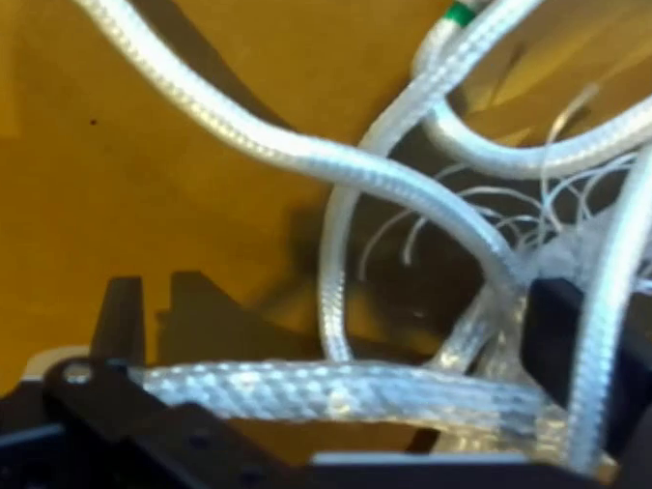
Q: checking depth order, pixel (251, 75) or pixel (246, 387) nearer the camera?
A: Pixel (246, 387).
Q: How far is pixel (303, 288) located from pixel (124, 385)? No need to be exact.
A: 7 cm.
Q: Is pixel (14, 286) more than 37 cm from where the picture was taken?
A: No.
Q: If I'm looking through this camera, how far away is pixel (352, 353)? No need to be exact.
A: 17 cm.
